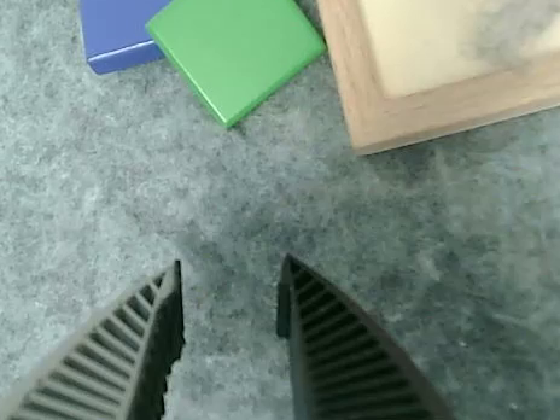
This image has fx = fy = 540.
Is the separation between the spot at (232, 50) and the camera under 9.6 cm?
No.

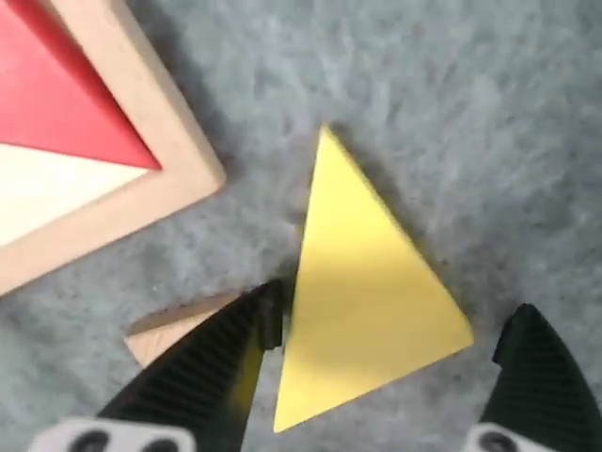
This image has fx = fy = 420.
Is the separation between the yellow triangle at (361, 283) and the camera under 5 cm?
No.

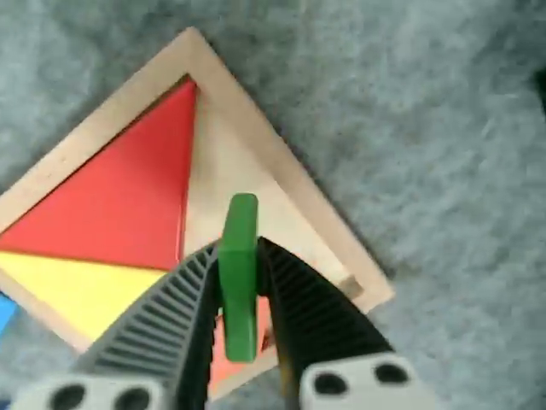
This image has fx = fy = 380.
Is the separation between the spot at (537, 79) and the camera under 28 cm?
Yes.

